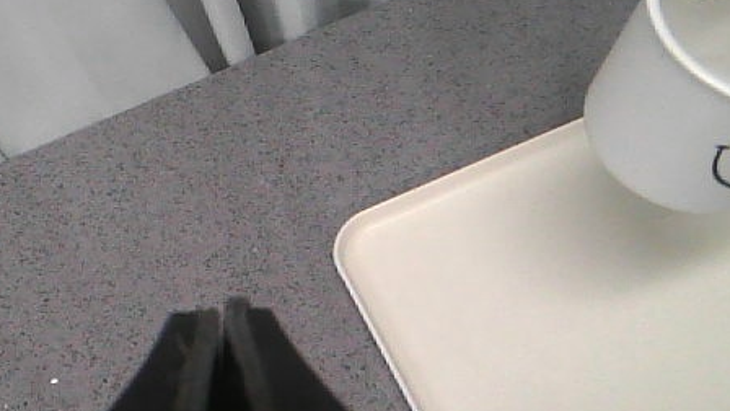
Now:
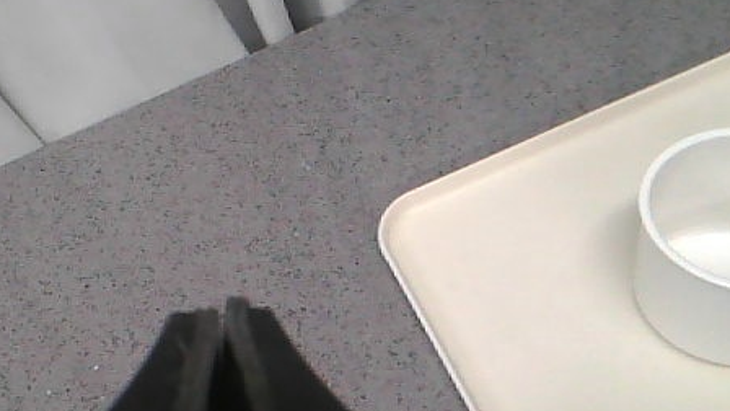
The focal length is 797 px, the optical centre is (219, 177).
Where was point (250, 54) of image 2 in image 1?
[212, 74]
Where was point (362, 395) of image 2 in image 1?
hidden
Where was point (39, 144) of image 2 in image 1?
[1, 158]
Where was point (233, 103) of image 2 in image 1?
[195, 121]
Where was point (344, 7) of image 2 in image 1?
[304, 31]
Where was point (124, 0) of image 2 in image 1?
[89, 18]
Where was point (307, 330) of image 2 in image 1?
hidden
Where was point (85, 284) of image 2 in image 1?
[45, 298]
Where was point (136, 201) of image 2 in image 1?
[97, 216]
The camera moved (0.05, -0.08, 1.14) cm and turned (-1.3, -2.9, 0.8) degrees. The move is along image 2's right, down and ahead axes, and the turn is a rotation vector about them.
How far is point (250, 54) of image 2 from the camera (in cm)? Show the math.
In image 1: (212, 74)
Lens distortion: small
With the camera's turn undone = (212, 74) rotated by (1.3, 2.9, -0.8) degrees = (251, 55)
Parallax in x = 251 − 250 = 1 px, too small to triangulate
Depth ≈ 68.7 cm
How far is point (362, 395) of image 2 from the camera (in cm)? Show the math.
In image 1: hidden, so can't triangulate
Depth ≈ 46.6 cm
